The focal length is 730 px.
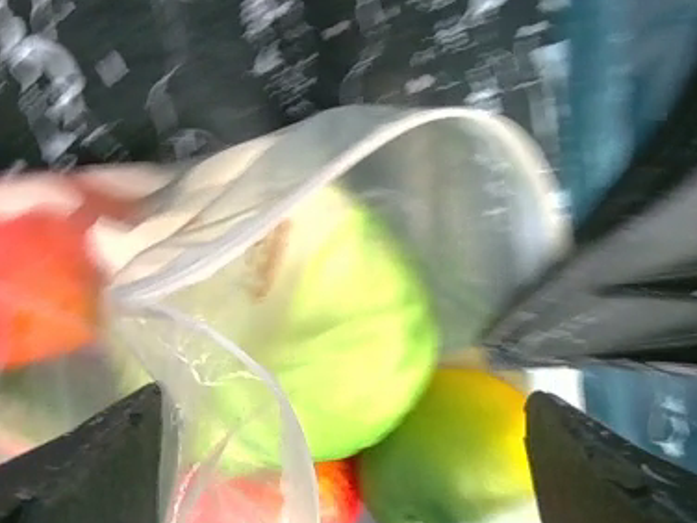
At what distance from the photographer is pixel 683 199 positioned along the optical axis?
0.514ft

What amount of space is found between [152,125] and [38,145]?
4.7 centimetres

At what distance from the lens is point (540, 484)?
0.133 m

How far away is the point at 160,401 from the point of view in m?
0.139

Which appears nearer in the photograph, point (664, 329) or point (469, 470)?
point (664, 329)

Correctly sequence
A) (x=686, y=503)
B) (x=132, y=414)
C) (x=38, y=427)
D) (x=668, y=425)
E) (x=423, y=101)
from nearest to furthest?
(x=686, y=503) → (x=132, y=414) → (x=38, y=427) → (x=423, y=101) → (x=668, y=425)

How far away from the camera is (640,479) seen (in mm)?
98

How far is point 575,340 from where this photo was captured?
0.608 feet

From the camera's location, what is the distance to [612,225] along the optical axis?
0.556ft

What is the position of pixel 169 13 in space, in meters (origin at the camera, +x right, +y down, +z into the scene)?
(-0.076, -0.104, 0.315)

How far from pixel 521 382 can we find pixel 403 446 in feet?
0.149

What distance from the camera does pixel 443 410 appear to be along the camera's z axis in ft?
0.782

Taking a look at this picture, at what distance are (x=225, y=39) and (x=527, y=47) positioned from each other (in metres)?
0.156

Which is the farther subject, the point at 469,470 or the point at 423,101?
the point at 423,101

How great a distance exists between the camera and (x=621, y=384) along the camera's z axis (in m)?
0.421

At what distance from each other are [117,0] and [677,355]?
0.838 feet

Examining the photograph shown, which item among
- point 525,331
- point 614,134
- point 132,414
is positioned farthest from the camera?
point 614,134

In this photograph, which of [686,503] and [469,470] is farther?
[469,470]

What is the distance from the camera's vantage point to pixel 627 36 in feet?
1.308

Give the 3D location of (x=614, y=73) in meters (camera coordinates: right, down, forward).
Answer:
(0.145, -0.102, 0.397)

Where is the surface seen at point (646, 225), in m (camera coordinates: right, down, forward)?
(0.068, -0.008, 0.163)

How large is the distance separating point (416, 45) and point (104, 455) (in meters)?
0.290

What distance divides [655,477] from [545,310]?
8.4cm
